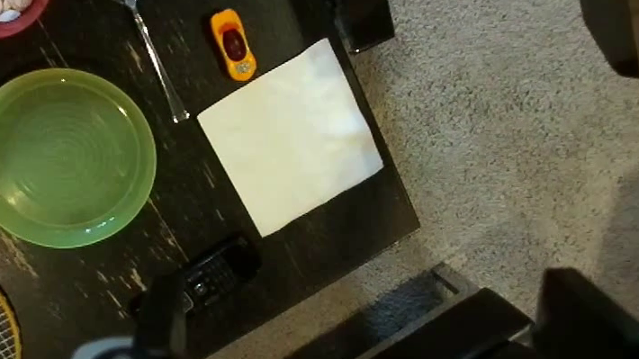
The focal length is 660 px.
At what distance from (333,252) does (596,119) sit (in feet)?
2.569

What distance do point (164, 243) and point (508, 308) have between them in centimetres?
63.1

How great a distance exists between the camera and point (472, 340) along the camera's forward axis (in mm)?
1088

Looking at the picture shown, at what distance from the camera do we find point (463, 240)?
1317 millimetres

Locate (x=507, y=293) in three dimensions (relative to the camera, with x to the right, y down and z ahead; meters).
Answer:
(0.374, 0.233, 1.381)

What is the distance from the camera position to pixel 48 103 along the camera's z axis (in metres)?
0.643

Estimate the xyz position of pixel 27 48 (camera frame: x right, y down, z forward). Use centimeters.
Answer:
(-28.7, -13.0, 62.6)

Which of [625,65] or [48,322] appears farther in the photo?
[48,322]

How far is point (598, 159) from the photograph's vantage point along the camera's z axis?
137.8 cm

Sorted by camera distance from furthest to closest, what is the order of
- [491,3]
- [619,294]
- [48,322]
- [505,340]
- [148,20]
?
[619,294], [491,3], [505,340], [48,322], [148,20]

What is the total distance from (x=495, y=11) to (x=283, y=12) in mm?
650

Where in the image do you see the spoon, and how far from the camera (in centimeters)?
(135, 14), 65.1 centimeters

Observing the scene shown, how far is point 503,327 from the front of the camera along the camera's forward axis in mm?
1079

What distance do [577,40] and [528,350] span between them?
1.978 ft

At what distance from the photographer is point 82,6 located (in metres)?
0.635

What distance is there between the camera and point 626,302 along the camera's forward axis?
1.496m

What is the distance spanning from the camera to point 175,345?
0.133 m
